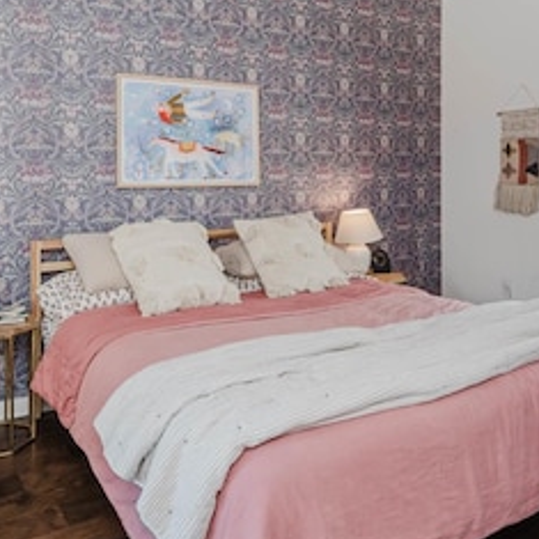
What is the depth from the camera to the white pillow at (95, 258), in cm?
324.4
